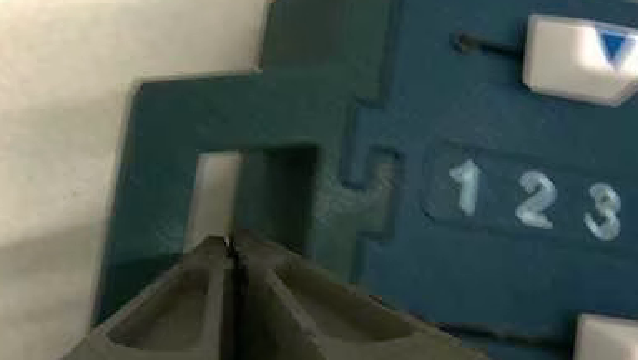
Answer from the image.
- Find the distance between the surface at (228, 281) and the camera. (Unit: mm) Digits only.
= 120
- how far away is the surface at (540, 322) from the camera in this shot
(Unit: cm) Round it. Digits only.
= 16
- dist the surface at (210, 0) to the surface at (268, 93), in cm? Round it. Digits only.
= 9
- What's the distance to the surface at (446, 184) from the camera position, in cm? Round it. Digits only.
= 15
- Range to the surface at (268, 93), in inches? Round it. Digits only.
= 5
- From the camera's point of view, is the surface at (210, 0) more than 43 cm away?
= no
